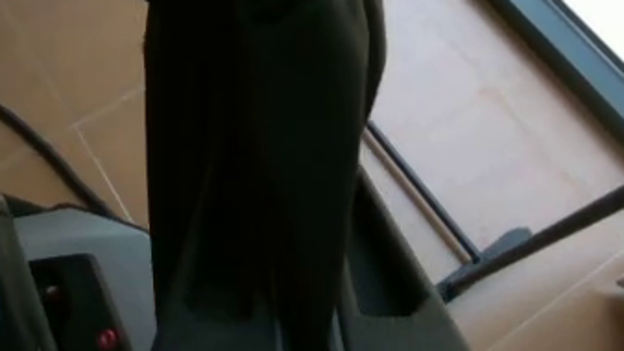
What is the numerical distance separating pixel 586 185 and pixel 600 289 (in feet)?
0.670

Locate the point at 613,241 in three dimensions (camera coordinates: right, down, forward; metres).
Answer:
(0.574, 0.125, 1.230)

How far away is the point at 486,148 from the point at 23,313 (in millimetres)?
1059

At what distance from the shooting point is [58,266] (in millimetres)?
868

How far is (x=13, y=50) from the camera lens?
4.017 ft

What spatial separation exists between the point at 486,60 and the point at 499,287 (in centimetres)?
48.8

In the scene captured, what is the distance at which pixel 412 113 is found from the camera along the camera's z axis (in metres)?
1.286

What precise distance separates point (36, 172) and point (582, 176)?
1097 millimetres

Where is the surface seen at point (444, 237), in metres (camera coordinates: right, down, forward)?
(0.251, 0.119, 1.205)

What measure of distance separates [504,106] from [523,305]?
410 mm

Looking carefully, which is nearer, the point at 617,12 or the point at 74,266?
the point at 74,266

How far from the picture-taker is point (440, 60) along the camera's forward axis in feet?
4.370

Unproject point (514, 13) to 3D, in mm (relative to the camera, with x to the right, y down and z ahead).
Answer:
(442, -359, 1375)

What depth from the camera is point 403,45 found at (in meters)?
1.337

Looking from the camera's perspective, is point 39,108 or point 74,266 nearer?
point 74,266

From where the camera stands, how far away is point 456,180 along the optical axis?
1.246 m

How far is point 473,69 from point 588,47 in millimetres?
248

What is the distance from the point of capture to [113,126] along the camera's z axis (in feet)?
3.918

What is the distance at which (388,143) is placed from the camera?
1.260 m

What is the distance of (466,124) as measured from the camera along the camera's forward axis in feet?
4.224
